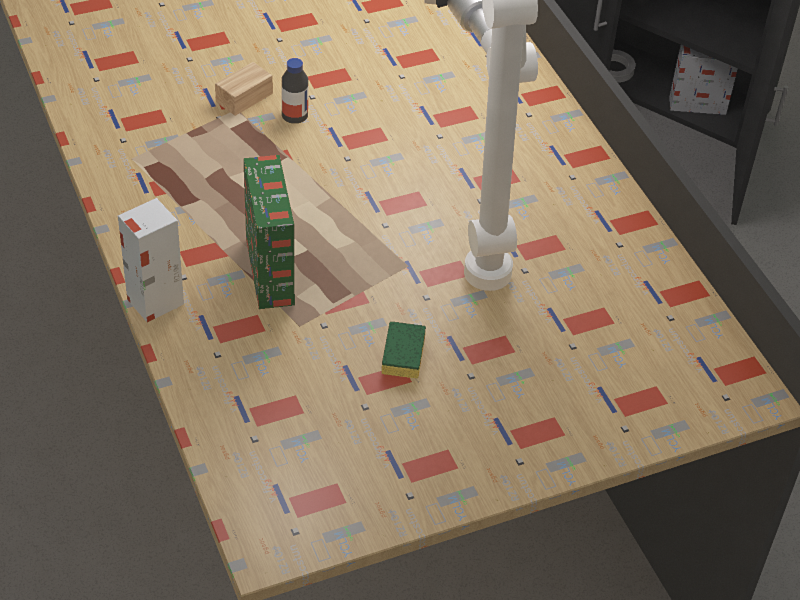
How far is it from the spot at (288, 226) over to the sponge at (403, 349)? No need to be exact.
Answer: It's about 0.3 m.
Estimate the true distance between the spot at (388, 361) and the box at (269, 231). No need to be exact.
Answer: Estimated: 0.3 m.
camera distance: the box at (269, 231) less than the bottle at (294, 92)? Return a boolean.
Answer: True
